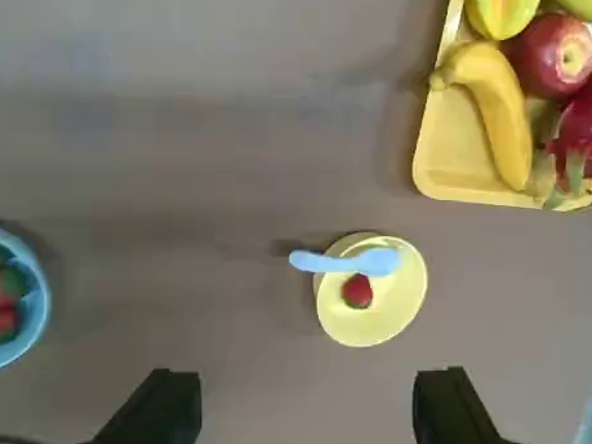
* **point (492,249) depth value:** 576 millimeters
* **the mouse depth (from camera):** can't see any mouse
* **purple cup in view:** nope
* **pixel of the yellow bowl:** (379,291)
